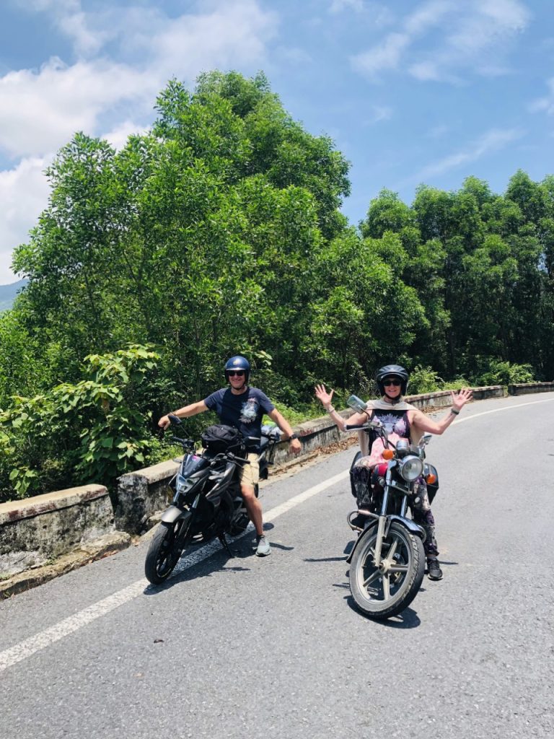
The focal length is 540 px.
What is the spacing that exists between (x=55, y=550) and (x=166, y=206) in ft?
24.3

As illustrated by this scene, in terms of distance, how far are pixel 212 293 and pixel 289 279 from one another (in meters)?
4.72

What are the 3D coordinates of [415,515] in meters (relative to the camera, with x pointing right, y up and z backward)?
(1.08, -1.14, -4.25)

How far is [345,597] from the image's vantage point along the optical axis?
3871 millimetres

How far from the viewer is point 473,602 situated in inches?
147

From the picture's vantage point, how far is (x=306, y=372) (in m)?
18.1

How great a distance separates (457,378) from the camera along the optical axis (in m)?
29.2

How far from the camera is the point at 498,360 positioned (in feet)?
99.9

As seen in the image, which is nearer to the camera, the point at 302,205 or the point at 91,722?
the point at 91,722

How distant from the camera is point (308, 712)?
2557 millimetres

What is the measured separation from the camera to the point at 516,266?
1214 inches

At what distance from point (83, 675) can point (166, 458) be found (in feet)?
17.1

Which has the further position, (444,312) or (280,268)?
(444,312)

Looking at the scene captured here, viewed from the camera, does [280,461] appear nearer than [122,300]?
Yes

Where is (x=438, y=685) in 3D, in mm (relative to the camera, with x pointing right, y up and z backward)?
(821, -1600, -2762)

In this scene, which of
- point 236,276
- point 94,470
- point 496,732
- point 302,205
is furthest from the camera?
point 302,205

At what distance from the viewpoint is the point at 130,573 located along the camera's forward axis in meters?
4.39

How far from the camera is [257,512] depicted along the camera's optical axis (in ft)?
16.1

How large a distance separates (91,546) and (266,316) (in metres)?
7.55

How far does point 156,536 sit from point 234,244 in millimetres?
7436

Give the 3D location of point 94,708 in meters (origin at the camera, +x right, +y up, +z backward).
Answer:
(-0.89, -1.64, -2.64)

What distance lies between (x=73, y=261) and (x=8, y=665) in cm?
900

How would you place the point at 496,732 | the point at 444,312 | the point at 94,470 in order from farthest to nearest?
the point at 444,312 → the point at 94,470 → the point at 496,732
